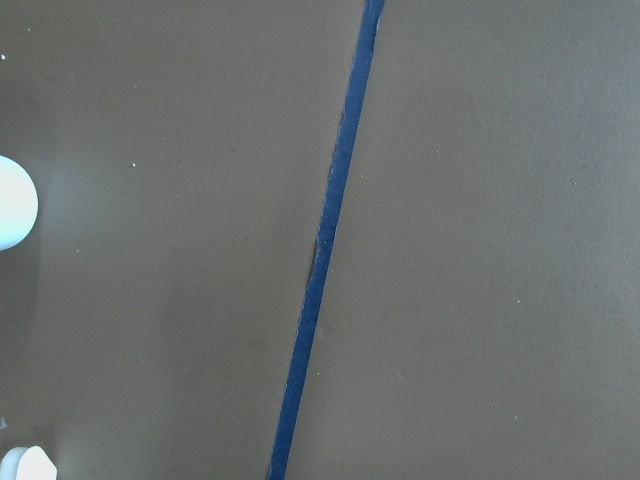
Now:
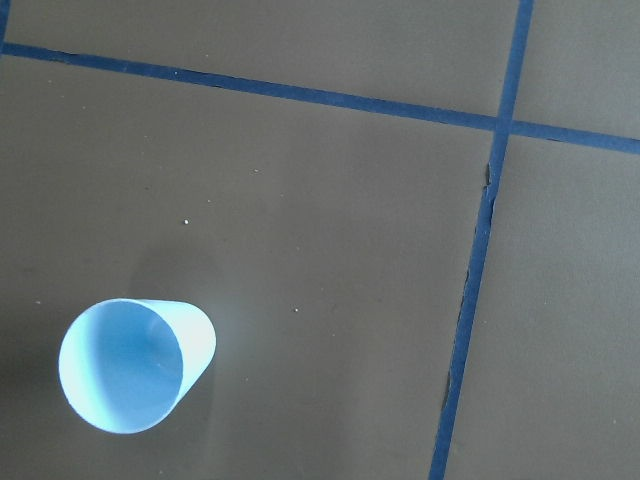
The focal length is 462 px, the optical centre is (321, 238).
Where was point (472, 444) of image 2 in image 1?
[343, 328]
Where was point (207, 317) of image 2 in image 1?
[28, 175]
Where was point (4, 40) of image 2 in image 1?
out of view
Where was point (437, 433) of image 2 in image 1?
[301, 314]
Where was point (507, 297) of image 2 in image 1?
[390, 144]
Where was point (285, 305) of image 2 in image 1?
[121, 159]
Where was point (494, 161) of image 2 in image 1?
out of view
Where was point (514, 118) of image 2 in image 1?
out of view
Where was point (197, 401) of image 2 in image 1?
[21, 277]
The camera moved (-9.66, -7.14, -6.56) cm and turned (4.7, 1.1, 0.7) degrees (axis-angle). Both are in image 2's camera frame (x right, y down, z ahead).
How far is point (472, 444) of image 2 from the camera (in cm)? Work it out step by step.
Match in image 1: (343, 328)
Lens distortion: small
With the camera's turn undone = (343, 328) rotated by (-4.7, -1.1, -0.7) degrees = (336, 368)
Disparity in x = 336 - 472 = -136 px
Pixels from centre = 336 - 321 = 15 px
Depth = (focal length * move right - pixels from centre * move ahead) / disparity = (462 * (-9.66) - 15 * (-6.56)) / (-136) = (-4462.92 - (-98.4)) / (-136) = -4364.52 / (-136) = 32.1 cm
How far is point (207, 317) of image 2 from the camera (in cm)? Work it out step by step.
Match in image 1: (28, 175)
Lens distortion: small
With the camera's turn undone = (28, 175) rotated by (-4.7, -1.1, -0.7) degrees = (17, 216)
Disparity in x = 17 - 207 = -190 px
Pixels from centre = 17 - 321 = -304 px
Depth = (focal length * move right - pixels from centre * move ahead) / disparity = (462 * (-9.66) - (-304) * (-6.56)) / (-190) = (-4462.92 - 1994.24) / (-190) = -6457.16 / (-190) = 34.0 cm
